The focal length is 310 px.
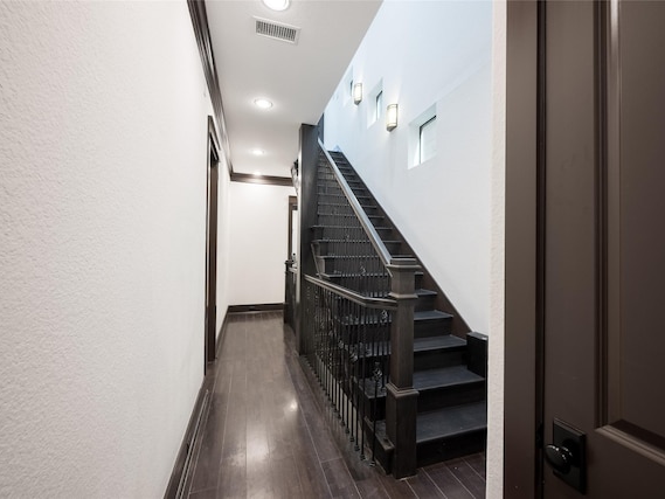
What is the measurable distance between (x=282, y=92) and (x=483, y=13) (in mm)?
1868

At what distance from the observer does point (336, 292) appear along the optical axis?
7.97ft

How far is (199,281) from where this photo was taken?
7.94ft

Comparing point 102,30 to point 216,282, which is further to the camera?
point 216,282

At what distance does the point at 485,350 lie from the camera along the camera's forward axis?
2.30m

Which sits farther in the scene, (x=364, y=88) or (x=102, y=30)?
(x=364, y=88)

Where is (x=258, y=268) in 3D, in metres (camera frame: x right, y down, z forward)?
(-1.46, 0.38, 6.27)

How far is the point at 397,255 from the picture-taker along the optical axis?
3753 mm

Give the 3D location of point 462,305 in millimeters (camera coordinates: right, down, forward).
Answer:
(1190, 511, 2728)

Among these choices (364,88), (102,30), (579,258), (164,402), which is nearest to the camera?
(579,258)

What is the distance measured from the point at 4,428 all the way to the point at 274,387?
263 centimetres

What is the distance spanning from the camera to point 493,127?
0.78 metres

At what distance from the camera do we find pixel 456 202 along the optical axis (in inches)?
110

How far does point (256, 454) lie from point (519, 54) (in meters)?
2.36

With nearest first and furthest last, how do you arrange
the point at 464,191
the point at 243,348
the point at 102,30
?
the point at 102,30 < the point at 464,191 < the point at 243,348

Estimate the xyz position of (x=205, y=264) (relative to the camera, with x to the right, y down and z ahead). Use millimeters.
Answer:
(-1067, 128, 2655)

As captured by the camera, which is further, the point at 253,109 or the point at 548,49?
the point at 253,109

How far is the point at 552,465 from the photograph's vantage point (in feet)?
1.96

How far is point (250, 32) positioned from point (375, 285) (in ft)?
6.89

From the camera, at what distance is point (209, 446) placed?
2.07m

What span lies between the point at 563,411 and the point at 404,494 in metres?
1.41

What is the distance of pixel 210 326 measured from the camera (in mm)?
3394

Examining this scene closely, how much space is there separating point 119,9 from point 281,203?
5.56 meters
